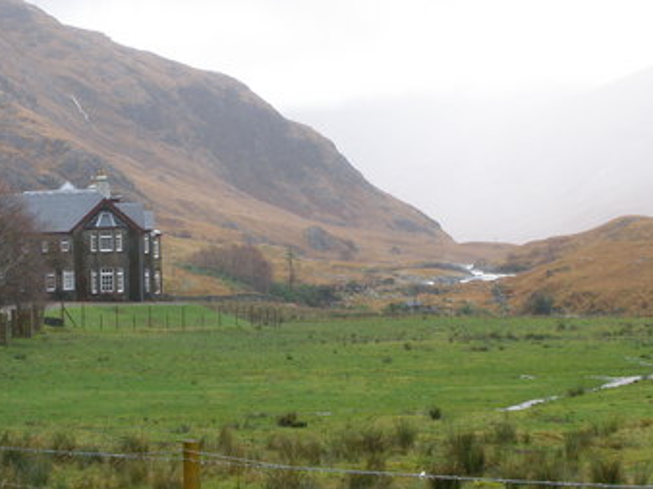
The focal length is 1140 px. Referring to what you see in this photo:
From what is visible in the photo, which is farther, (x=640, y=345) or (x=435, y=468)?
(x=640, y=345)

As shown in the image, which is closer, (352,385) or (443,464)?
(443,464)

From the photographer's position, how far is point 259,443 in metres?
20.2

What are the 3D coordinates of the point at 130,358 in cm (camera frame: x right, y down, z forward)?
(-779, 454, 4506)

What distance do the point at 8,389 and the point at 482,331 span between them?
35843 millimetres

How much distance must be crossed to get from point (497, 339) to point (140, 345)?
17.2m

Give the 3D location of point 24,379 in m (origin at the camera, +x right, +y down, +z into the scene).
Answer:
(-9.39, 4.21, 34.96)

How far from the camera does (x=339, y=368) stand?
40.0 meters

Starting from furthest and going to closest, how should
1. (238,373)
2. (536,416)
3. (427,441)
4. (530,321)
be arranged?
(530,321)
(238,373)
(536,416)
(427,441)

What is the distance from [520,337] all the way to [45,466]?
42924 millimetres

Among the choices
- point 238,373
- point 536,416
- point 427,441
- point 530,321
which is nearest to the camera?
point 427,441

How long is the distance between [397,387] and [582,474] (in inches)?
687

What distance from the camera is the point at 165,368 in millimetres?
40329

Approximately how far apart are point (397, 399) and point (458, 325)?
42.7 meters

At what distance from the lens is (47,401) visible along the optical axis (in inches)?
1127

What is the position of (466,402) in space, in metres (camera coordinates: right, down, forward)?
(3.40, 3.87, 28.29)

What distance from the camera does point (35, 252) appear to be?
6601 centimetres

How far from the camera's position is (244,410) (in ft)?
86.8

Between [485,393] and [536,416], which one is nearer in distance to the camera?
[536,416]

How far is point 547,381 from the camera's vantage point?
34.2m

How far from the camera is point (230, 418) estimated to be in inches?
974

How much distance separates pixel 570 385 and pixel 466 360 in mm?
9991

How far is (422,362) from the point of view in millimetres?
42079
